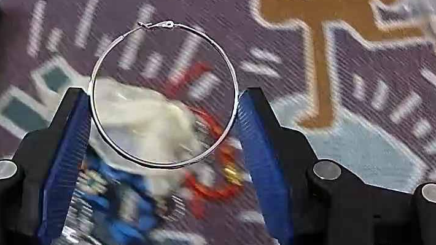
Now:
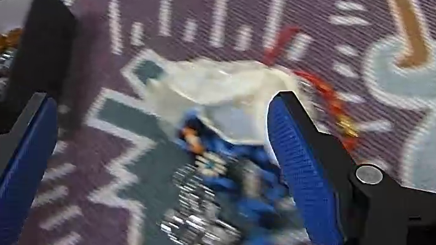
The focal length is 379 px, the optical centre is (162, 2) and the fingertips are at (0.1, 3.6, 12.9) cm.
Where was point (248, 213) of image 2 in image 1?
[118, 236]
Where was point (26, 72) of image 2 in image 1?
out of view
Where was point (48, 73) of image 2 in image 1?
out of view
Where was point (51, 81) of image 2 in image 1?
out of view
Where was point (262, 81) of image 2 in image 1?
[156, 113]
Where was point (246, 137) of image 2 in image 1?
[129, 164]
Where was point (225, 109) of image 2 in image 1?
[114, 133]
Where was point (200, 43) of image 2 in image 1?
[110, 62]
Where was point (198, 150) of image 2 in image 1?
[82, 166]
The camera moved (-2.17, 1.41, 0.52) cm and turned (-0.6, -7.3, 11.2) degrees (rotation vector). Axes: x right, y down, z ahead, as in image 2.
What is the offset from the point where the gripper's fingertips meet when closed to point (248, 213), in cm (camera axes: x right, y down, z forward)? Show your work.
Same point in image 1: (118, 236)
Lens distortion: too large to triangulate
Depth by eye ~ 17.5 cm
Right of the camera ~ 4.6 cm
Down from the camera ~ 11.2 cm
From the fingertips = (right, down, depth) - fingertips = (4.6, 11.2, 17.5) - (0.1, 3.6, 12.9) = (4.5, 7.6, 4.6) cm
Would the fingertips close on that exact spot? no
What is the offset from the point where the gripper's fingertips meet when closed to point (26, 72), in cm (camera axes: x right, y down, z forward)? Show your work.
Same point in image 1: out of view, so can't triangulate
Depth by eye ~ 24.1 cm
Right of the camera ~ -9.2 cm
Down from the camera ~ 4.8 cm
From the fingertips = (right, down, depth) - fingertips = (-9.2, 4.8, 24.1) - (0.1, 3.6, 12.9) = (-9.3, 1.2, 11.2) cm
Would the fingertips close on that exact spot? no
